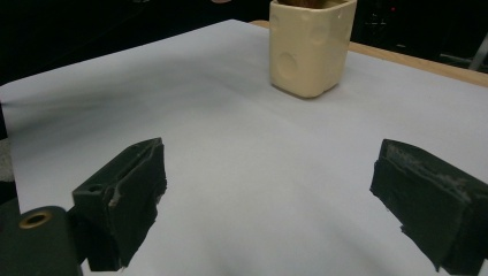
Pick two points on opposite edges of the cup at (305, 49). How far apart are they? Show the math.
Physical size: about 9.7 cm
Edge pixels: (269, 49), (348, 49)
Size in the image = 348 - 269 = 79 px
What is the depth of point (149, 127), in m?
0.303
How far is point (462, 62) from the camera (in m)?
1.556
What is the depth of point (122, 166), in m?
0.073
